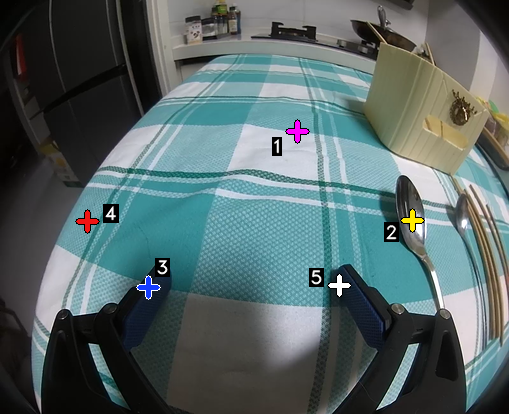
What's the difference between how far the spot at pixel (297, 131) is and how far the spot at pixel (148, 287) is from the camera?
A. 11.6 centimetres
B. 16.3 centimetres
A. 11.6 centimetres
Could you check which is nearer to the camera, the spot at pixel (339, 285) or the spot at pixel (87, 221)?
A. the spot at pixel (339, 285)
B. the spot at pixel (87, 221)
A. the spot at pixel (339, 285)
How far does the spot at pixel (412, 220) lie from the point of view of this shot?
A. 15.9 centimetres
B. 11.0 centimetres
B. 11.0 centimetres
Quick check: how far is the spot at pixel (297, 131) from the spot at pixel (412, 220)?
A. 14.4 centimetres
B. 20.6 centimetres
A. 14.4 centimetres
